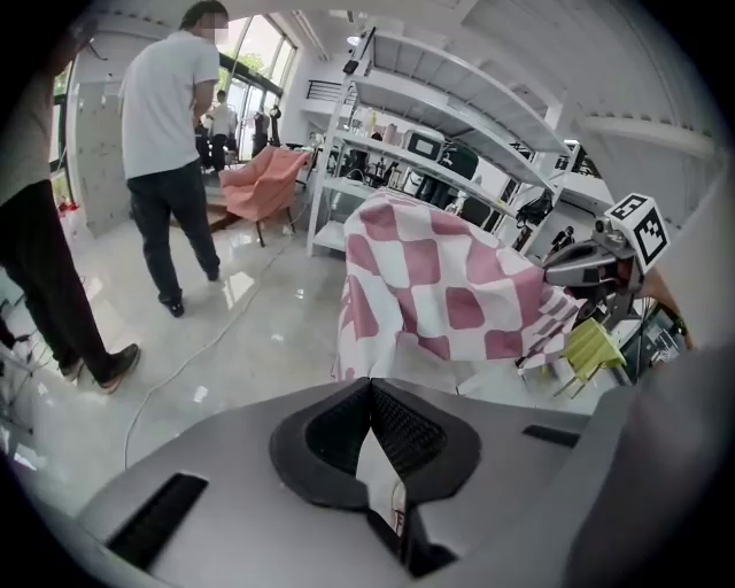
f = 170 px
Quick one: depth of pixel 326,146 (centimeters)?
About 97.8 centimeters.
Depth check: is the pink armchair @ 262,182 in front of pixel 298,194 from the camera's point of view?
yep
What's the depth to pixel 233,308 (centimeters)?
It's 91.3 centimeters away.
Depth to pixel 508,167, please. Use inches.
I'd say 48.9 inches.
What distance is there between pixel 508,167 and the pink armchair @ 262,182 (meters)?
About 2.307 meters.
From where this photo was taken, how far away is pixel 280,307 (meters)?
About 1.037 meters from the camera.
